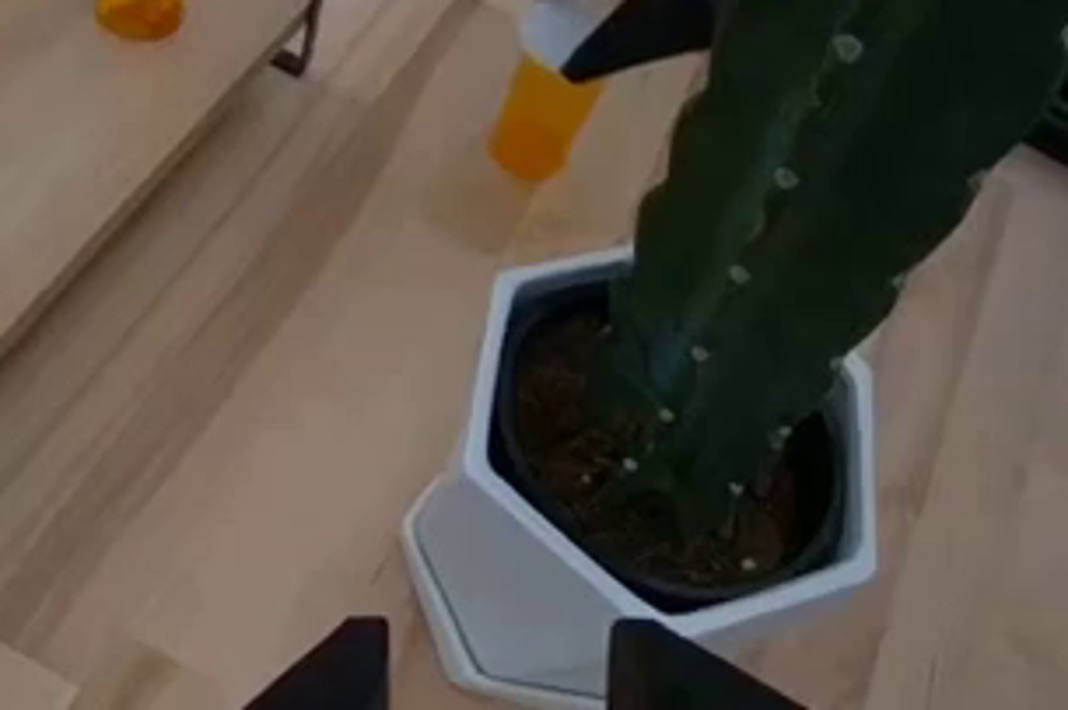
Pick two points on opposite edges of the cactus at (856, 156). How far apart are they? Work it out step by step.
Physical size ≈ 6.5 cm
Opposite edges: (704, 80), (964, 210)
Apparent size = √((964 − 704)² + (210 − 80)²) = 291 px
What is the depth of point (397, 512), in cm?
47.1
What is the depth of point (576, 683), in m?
0.412
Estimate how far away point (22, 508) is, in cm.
43.5
